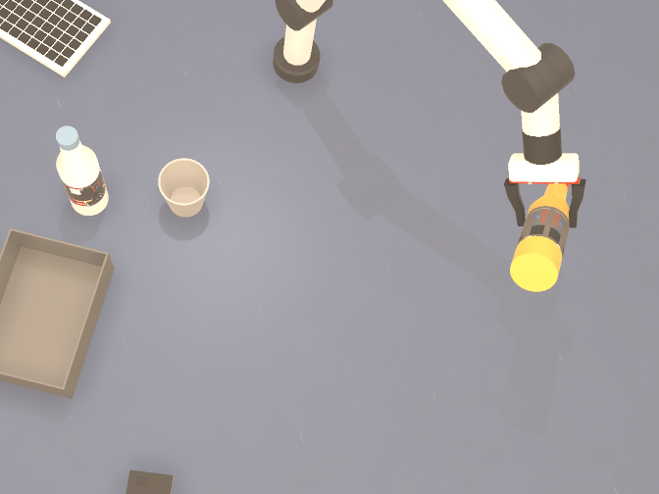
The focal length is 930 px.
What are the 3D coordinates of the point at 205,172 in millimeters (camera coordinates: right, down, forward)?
(-192, -115, 1443)

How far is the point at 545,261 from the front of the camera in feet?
3.887

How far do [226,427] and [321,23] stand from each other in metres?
0.725

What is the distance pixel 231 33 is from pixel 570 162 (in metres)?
0.683

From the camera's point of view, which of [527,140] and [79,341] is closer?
[527,140]

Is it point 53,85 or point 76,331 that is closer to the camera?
point 76,331

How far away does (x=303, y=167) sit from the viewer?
5.098 feet

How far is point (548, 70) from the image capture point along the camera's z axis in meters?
1.147

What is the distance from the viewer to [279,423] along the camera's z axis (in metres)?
1.412

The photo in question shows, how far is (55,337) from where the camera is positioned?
4.641ft

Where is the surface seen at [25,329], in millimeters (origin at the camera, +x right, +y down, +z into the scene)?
(-463, 126, 1414)

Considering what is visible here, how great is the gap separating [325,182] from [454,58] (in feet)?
1.106

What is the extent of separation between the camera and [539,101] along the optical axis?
1.149 meters

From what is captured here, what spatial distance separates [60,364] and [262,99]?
21.66 inches

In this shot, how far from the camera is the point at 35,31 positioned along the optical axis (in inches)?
61.69

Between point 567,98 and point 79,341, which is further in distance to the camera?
point 567,98

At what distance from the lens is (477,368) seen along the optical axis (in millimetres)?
1473
